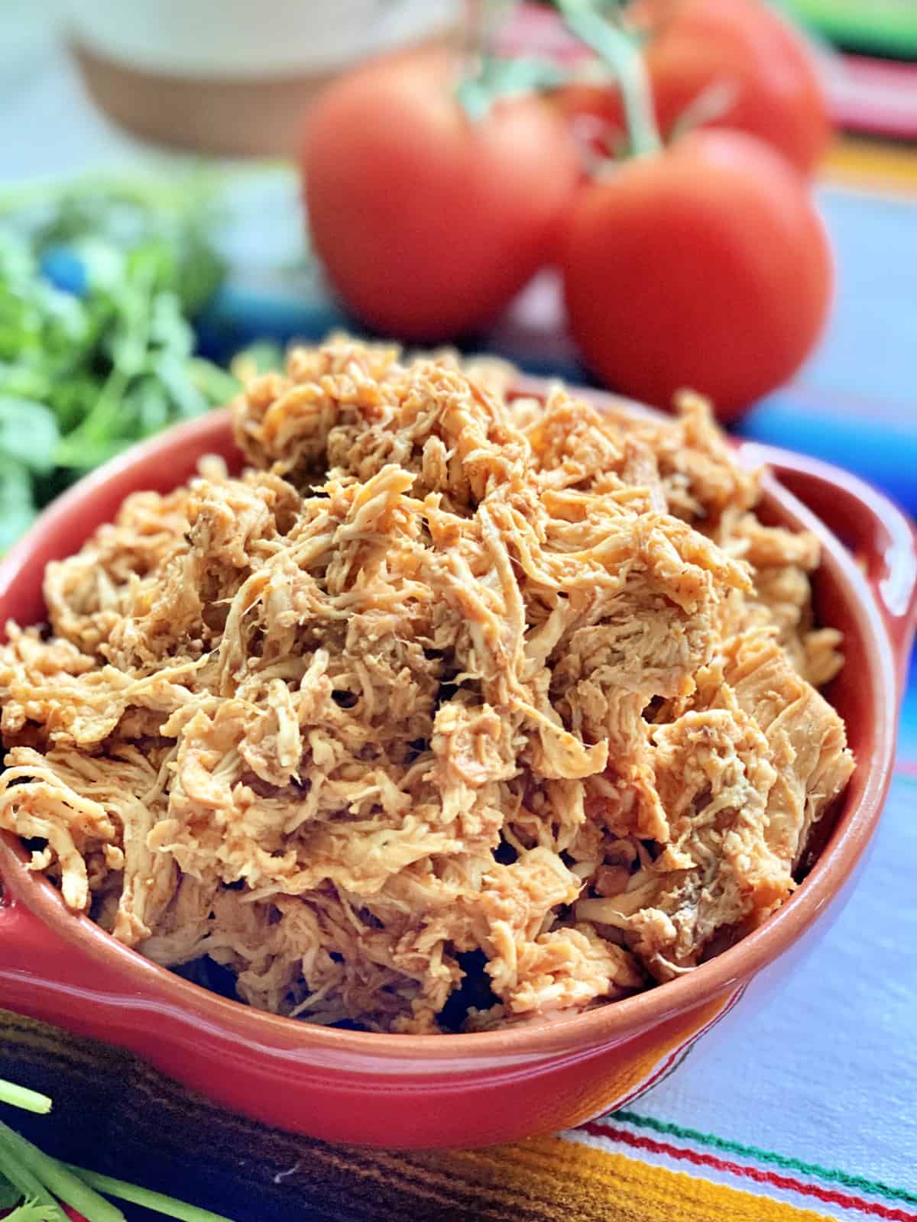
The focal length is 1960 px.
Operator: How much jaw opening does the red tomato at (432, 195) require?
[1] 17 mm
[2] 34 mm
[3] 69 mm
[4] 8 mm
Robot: 3
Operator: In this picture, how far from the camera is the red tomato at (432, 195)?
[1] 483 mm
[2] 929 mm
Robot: 1
